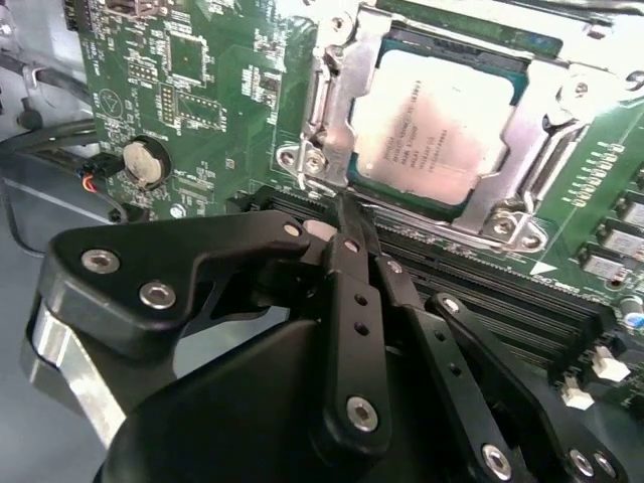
1. Depth-wise, which is further back, the cpu at pixel (438, 126) or the coin battery at pixel (146, 161)?
coin battery
2. Is it the case that the point at (547, 463) lies farther from the camera than the metal-framed socket at pixel (338, 112)?
no
3. Along the viewing direction, how far away is the point at (339, 119) (millimeters)?
134
